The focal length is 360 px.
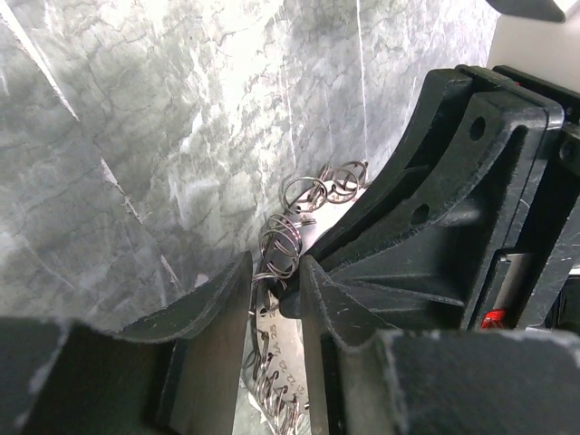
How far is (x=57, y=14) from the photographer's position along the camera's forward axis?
0.352ft

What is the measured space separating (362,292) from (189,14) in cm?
13.2

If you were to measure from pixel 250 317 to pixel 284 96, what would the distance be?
0.365 ft

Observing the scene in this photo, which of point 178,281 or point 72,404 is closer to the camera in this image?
point 72,404

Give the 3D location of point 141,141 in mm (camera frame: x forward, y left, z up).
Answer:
(128, 53, 28)

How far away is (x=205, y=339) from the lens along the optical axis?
73 mm

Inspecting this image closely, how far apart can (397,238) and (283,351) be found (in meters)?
0.09

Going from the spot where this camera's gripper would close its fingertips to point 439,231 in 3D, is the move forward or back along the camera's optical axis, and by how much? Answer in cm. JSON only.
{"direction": "back", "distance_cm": 1.9}

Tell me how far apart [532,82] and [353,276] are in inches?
3.60

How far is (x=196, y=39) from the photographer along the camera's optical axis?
0.14 metres

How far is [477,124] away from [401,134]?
0.572ft

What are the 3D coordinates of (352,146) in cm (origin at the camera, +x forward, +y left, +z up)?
(22.7, -4.1, 4.7)

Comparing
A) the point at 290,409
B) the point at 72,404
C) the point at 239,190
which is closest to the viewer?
the point at 72,404

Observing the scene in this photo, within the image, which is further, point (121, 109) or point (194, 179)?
point (194, 179)

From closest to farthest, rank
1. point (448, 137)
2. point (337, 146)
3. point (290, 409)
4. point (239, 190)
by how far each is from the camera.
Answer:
point (448, 137), point (239, 190), point (290, 409), point (337, 146)

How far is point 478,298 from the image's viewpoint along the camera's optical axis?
0.13m

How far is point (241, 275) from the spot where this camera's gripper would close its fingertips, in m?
0.03

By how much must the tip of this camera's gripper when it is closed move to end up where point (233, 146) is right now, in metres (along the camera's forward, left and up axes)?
(0.009, 0.019, 0.050)

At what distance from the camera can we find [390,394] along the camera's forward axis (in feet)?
0.10

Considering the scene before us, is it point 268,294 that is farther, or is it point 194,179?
point 268,294

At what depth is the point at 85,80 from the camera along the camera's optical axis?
0.372ft

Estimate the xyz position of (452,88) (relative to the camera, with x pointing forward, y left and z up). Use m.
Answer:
(0.129, -0.060, 0.048)

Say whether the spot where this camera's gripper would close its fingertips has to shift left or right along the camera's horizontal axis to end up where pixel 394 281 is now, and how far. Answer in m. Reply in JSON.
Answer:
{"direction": "right", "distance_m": 0.049}

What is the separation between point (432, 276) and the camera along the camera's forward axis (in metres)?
0.14

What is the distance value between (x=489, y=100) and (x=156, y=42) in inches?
4.56

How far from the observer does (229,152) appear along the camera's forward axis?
0.514 ft

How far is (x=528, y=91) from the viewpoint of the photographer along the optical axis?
10.7 centimetres
